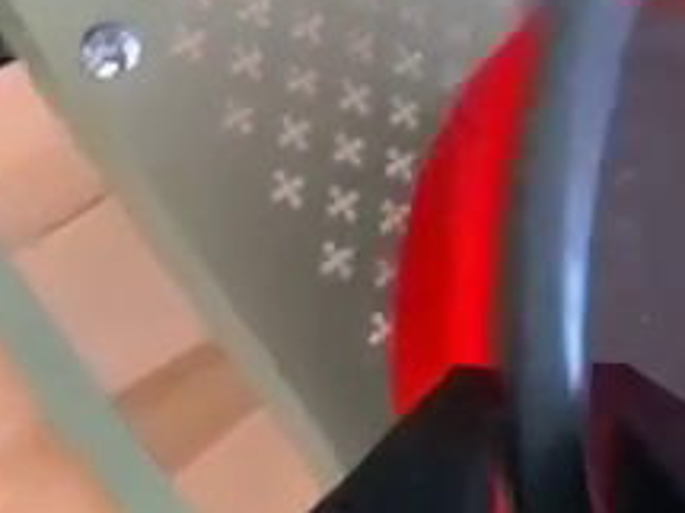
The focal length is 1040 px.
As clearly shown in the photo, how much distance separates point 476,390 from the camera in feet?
0.314

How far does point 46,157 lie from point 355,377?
17.6 centimetres

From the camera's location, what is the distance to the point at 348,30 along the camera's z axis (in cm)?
20.3

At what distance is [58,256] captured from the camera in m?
0.324

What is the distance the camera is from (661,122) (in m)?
0.171

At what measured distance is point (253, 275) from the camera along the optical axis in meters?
0.184

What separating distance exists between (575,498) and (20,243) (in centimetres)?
25.6

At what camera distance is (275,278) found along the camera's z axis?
185 mm

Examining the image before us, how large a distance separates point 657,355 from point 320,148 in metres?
0.073

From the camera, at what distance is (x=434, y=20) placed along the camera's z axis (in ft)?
0.695

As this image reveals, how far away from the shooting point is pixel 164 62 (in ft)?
0.609

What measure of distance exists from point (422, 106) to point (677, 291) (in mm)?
65

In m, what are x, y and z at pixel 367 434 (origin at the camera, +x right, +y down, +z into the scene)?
(0.005, 0.032, 0.186)

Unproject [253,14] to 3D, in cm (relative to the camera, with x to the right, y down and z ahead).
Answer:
(-1.6, -4.6, 19.5)

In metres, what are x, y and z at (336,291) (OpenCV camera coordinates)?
(0.000, 0.006, 0.190)

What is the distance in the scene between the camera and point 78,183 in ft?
1.084
